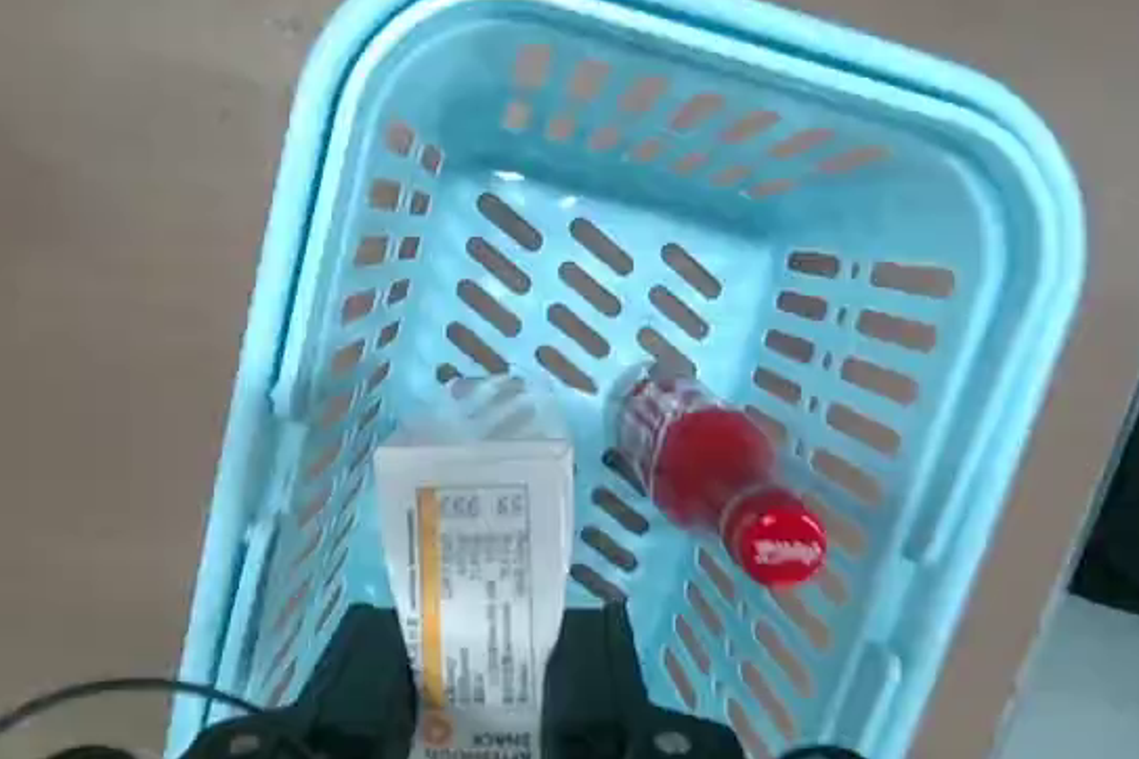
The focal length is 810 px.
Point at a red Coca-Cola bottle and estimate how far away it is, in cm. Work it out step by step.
Pixel: (697, 453)
Edges: (674, 520), (762, 433)
Apparent size = sqrt((762 - 674)^2 + (520 - 433)^2) = 124 px
Physical size: about 4.5 cm
Depth = focal length * physical size / apparent size = 810 * 4.5 / 124 = 29.4 cm
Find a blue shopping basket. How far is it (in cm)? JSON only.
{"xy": [571, 164], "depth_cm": 38.5}
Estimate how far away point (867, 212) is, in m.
0.308
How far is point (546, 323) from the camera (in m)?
0.410
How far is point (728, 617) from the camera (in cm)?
37.1
